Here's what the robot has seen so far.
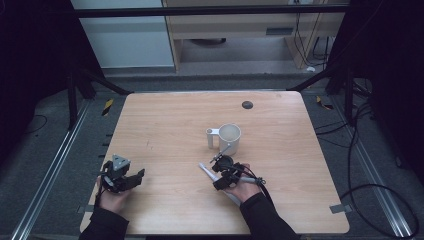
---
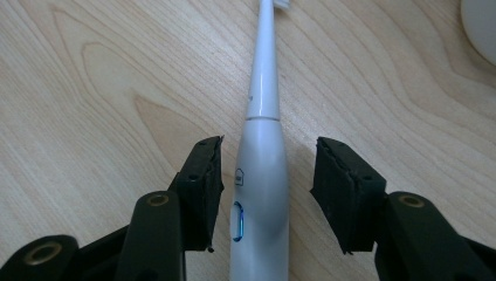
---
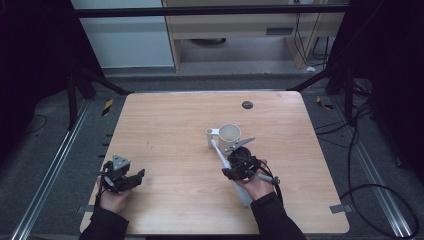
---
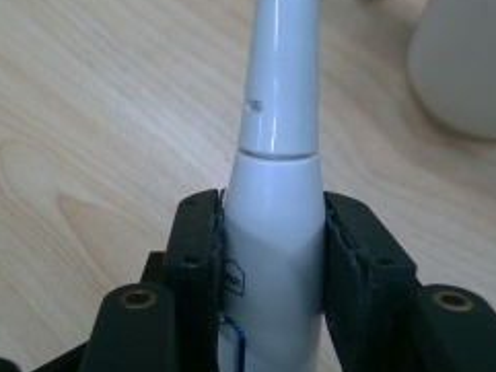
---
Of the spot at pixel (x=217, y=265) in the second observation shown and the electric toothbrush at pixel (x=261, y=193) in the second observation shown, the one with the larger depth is the spot at pixel (x=217, y=265) in the second observation shown.
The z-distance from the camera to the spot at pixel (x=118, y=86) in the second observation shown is 5.2 inches.
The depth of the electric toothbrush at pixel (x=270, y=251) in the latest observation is 3.5 inches.
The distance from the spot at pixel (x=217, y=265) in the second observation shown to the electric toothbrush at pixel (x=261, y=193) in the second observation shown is 1.9 inches.
